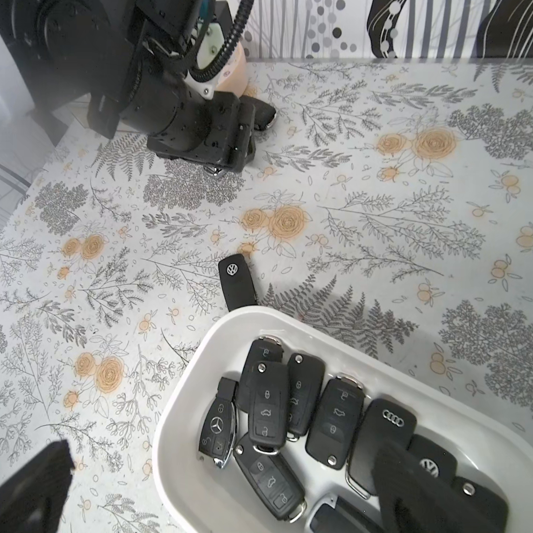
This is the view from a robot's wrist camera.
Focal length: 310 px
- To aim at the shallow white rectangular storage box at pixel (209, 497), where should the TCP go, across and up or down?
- 0.012 meters to the left, 0.190 meters down
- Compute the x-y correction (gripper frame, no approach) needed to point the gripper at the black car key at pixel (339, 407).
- 0.098 meters to the right, 0.118 meters down
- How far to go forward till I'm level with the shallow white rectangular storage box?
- 0.102 meters
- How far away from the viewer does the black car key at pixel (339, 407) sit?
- 0.262 meters
